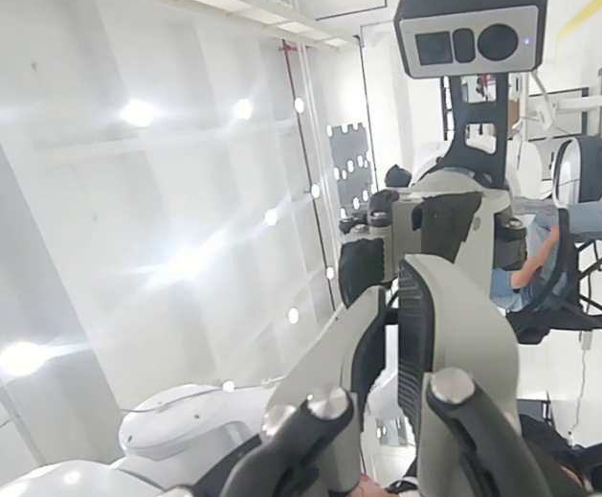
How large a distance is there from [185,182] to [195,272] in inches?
41.74

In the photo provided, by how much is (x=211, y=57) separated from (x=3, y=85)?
278.4 cm

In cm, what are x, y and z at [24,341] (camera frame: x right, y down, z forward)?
(-207.3, 75.8, 379.9)

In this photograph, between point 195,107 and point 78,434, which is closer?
point 78,434

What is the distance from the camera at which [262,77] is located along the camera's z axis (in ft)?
22.770

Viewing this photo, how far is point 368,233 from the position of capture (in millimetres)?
230

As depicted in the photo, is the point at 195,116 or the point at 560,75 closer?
the point at 560,75

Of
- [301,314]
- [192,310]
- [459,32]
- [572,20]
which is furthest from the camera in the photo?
[301,314]

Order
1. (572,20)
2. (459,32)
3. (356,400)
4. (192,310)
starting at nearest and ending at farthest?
(356,400)
(459,32)
(572,20)
(192,310)

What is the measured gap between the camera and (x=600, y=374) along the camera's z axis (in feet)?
8.808

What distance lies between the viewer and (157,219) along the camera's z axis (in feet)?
16.449

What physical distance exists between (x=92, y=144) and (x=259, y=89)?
3.045 meters

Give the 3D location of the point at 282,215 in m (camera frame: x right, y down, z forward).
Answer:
(-0.192, -0.473, 7.016)

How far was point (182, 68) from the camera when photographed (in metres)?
5.769

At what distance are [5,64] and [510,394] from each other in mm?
4709

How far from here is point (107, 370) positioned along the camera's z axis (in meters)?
4.203

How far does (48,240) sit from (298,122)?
4.478 meters

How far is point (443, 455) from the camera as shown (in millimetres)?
87

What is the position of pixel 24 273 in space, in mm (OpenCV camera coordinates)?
(-2067, 230, 3841)

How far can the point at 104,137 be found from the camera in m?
4.654

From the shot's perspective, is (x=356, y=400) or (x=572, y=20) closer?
(x=356, y=400)

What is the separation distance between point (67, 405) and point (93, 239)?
1453mm

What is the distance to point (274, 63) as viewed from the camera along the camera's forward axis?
7.148 meters
